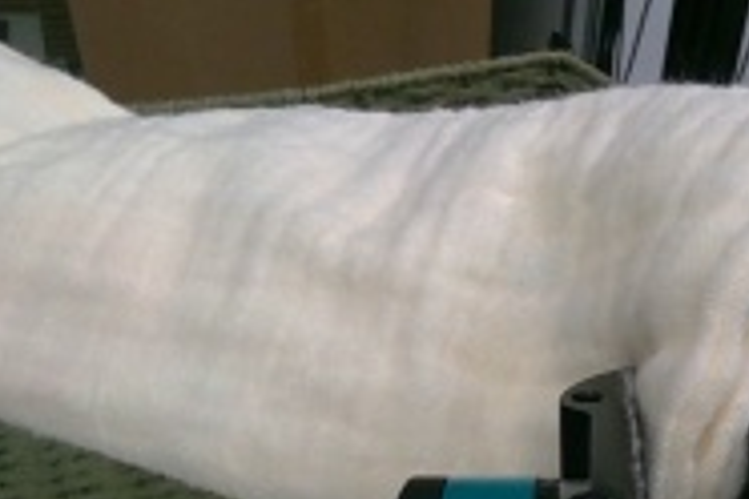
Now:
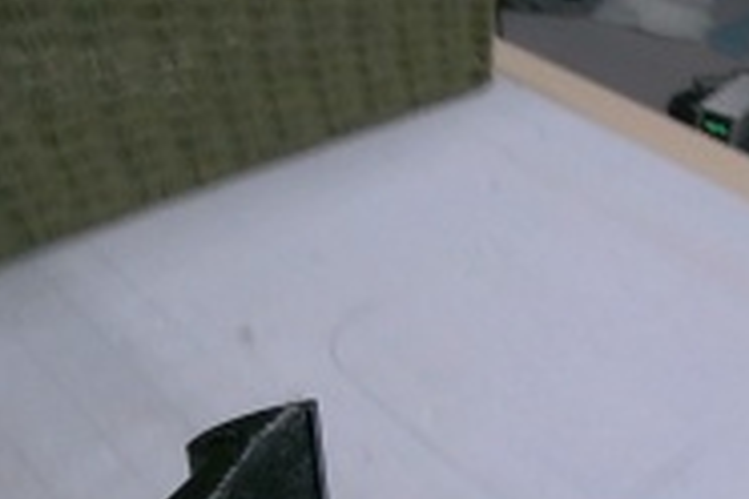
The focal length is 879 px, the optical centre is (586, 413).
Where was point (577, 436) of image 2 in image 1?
out of view
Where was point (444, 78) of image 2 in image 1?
out of view
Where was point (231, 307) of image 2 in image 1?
out of view
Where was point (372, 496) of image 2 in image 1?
out of view
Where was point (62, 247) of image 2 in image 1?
out of view
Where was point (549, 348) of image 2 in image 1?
out of view
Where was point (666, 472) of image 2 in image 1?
out of view
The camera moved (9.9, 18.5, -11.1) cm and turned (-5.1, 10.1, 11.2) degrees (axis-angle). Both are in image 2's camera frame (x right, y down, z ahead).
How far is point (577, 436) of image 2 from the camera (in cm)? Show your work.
Match in image 1: out of view, so can't triangulate
Estimated depth ≈ 31.7 cm
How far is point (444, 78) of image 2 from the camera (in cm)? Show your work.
Match in image 1: out of view, so can't triangulate
Estimated depth ≈ 49.0 cm
